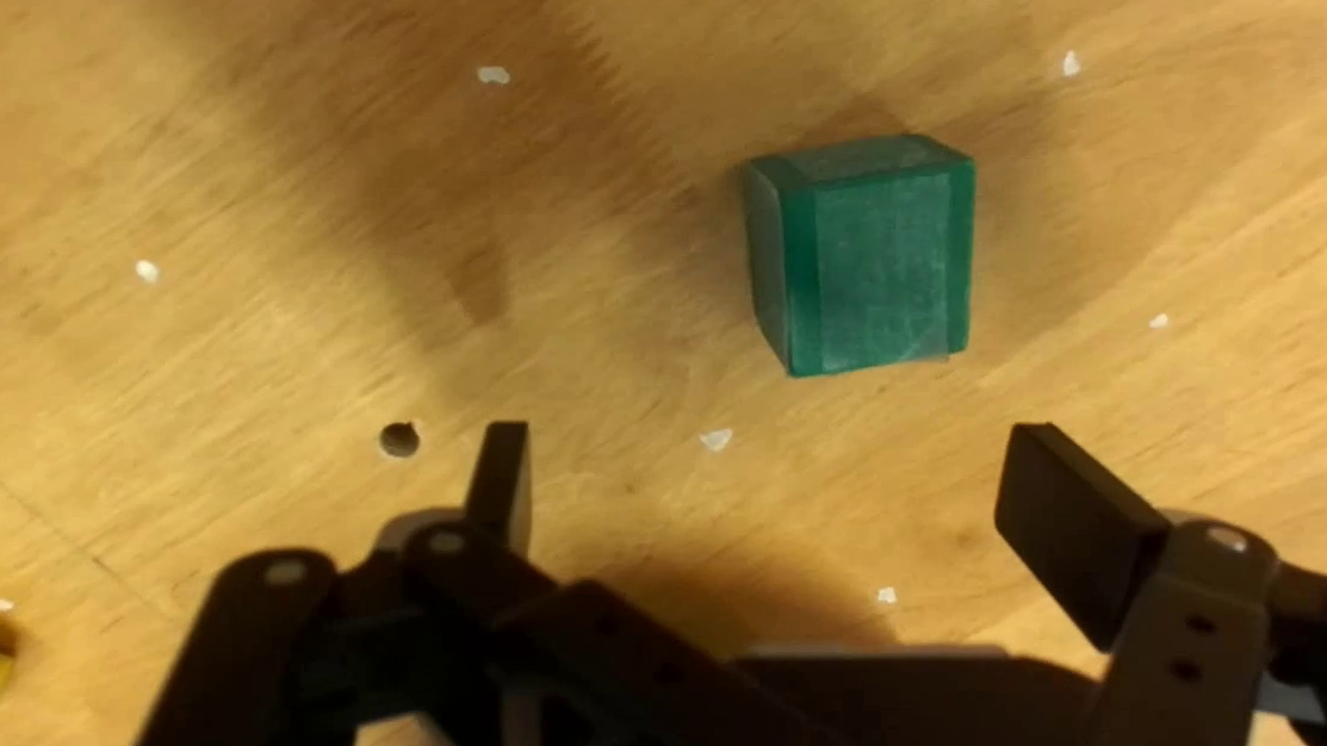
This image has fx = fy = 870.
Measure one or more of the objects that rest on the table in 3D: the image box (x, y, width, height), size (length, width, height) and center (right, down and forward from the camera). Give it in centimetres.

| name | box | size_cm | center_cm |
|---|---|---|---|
| green cube | [744, 135, 231, 242] | [3.9, 3.7, 3.4] | [3.7, -2.6, 18.0] |

